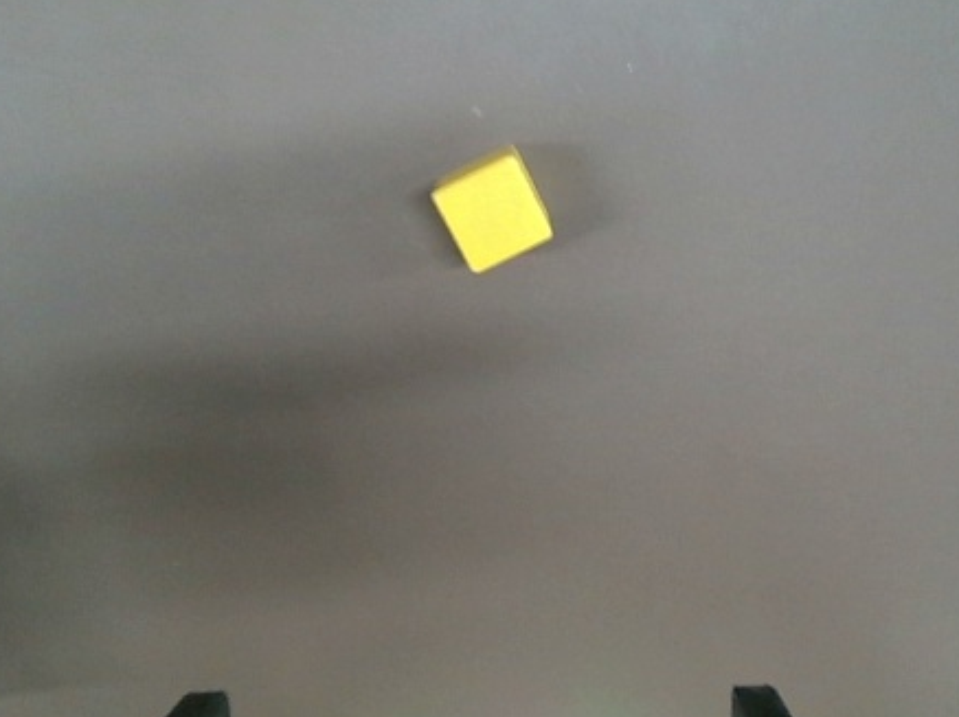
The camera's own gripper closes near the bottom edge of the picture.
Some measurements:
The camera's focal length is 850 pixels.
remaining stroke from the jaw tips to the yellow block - 12.7 in.
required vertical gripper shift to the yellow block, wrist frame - Up by 4.9 in.
